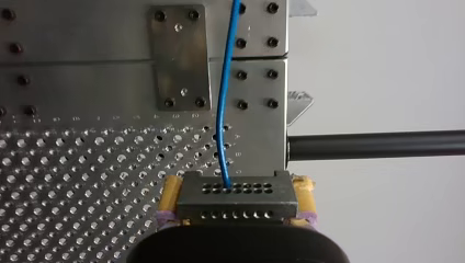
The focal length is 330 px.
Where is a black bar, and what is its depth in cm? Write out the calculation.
Pixel: (424, 144)
Edges: (376, 134), (377, 157)
Size in pixels = sqrt((377 - 376)^2 + (157 - 134)^2) = 23 px
True size: about 2.6 cm
Depth = focal length * true size / size in pixels = 330 * 2.6 / 23 = 37.3 cm
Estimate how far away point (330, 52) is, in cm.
35.5
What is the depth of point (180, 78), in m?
0.311
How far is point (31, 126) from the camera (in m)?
0.326
